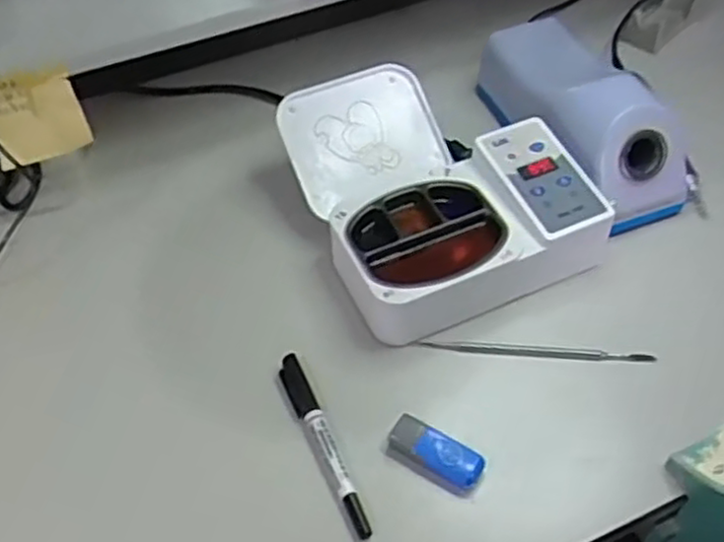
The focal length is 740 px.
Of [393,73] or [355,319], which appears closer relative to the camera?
[355,319]

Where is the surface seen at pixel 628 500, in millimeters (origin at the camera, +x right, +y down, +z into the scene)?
(167, 144, 464)

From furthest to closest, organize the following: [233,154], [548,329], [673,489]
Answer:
[233,154], [548,329], [673,489]

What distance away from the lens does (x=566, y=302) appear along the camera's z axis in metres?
0.57

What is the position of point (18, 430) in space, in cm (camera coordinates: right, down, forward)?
(-25.2, 11.7, 54.3)

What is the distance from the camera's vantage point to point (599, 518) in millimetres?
460

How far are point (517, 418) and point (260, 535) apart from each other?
0.18 metres

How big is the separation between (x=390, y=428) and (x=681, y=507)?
0.19 meters

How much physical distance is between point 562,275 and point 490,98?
24.4 centimetres

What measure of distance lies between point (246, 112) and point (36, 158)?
0.20 m

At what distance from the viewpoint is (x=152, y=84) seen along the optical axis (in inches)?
32.08

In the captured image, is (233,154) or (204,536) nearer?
(204,536)

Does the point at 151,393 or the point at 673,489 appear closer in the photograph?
the point at 673,489

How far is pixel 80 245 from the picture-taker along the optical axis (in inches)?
25.37

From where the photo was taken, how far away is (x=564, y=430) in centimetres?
49.8

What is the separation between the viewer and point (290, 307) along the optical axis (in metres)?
0.58

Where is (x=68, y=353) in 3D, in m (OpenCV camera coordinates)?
(-0.230, 0.065, 0.580)

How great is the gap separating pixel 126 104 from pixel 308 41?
8.94 inches

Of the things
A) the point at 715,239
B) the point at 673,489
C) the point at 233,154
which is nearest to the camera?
the point at 673,489

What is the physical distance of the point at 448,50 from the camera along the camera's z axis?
924 mm

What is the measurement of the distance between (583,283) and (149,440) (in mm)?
349

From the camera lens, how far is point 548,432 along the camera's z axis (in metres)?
0.50

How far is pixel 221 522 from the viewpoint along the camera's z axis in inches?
19.13
